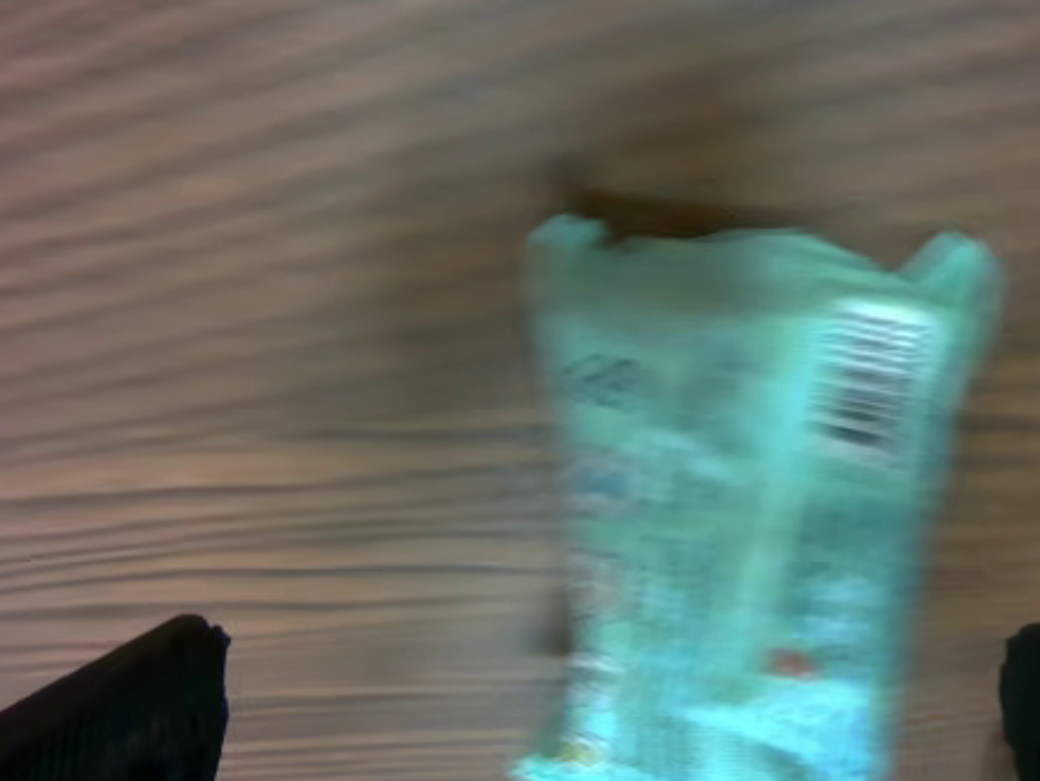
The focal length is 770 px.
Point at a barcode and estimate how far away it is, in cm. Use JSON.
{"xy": [874, 344], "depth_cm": 13.7}
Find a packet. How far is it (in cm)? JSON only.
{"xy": [760, 365], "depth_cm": 13.7}
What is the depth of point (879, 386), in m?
0.14
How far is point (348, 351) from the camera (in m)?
0.16
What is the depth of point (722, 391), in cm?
13.9
